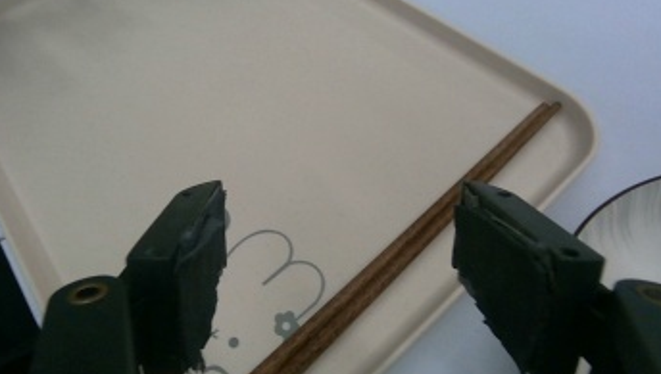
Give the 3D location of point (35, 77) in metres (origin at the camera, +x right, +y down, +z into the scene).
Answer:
(-0.203, -0.075, 0.273)

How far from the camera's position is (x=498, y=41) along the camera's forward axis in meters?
0.268

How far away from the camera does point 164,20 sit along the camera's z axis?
0.298 m

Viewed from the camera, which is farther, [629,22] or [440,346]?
[629,22]

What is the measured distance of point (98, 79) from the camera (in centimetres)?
26.9

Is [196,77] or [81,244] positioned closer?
[81,244]

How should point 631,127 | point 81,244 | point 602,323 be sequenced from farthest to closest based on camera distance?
point 631,127 → point 81,244 → point 602,323

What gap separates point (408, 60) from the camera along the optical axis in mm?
259

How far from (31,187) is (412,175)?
0.211m

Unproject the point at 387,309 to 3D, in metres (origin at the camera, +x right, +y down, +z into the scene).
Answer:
(0.024, 0.053, 0.183)

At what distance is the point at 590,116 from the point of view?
0.720 feet

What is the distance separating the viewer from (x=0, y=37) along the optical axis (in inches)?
11.61

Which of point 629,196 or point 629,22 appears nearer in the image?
point 629,196

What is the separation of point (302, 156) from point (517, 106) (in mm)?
121

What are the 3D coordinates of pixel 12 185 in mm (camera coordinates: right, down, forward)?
(-182, -1, 226)

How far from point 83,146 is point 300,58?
0.143 m

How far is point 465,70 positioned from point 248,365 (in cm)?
20.0

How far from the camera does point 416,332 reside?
0.172 meters

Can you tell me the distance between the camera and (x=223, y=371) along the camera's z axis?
0.172 m

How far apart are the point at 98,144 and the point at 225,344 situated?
5.71 inches

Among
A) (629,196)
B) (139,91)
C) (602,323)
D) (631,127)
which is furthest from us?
(139,91)

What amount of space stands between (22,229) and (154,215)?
7.1 cm

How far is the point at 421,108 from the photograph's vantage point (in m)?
0.239
